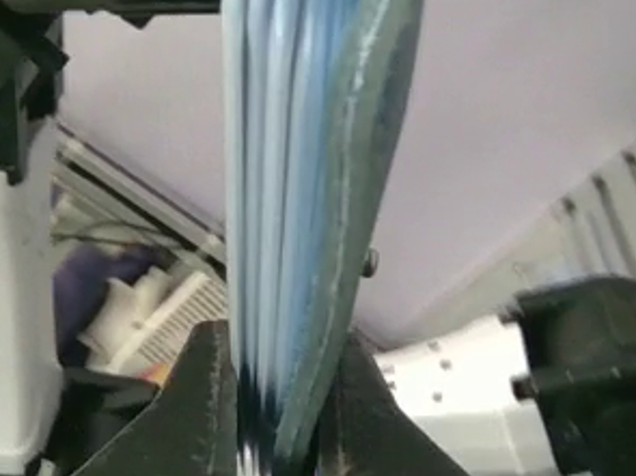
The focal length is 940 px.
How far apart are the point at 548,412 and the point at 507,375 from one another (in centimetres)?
2.3

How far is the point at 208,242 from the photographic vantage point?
77.5cm

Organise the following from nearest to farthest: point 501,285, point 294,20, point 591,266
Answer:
point 294,20, point 591,266, point 501,285

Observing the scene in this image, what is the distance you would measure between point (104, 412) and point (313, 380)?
400 mm

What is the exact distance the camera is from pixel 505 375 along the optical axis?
41.8 cm

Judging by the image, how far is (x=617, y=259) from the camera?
651mm

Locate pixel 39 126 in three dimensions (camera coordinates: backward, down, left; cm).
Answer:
(-36.0, -4.4, 10.8)

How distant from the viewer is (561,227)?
0.727 metres

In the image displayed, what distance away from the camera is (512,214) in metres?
0.769

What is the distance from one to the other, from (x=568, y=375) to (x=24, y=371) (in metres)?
0.239

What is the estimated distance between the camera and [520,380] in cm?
41.2

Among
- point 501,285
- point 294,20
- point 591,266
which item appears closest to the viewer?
point 294,20

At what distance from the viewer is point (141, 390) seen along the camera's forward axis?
49.4cm

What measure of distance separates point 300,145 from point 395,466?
0.032 metres

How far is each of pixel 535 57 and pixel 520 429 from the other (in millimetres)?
354

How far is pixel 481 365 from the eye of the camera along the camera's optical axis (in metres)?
0.427

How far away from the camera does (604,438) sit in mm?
409

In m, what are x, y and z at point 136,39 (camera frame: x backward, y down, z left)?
(-0.686, -0.146, 0.134)

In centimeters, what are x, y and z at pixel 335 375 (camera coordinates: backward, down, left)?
(-11.4, 1.7, -0.2)

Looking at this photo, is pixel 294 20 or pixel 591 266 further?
pixel 591 266

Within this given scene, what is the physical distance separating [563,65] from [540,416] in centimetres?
35.7
